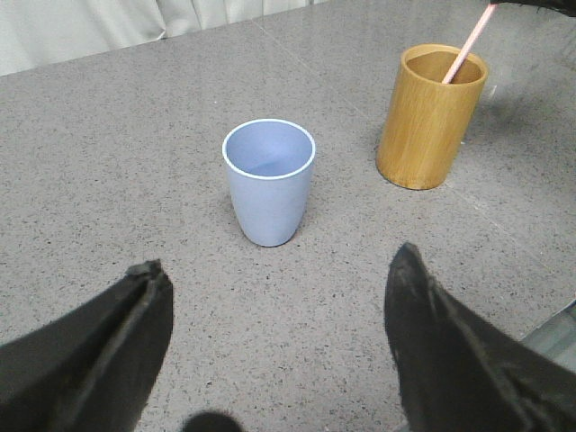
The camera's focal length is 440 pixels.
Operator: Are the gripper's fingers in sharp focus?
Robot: No, they're blurry
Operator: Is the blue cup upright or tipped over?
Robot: Upright
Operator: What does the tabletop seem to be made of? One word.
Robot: Stone
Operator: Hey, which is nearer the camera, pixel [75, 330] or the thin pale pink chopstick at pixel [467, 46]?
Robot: pixel [75, 330]
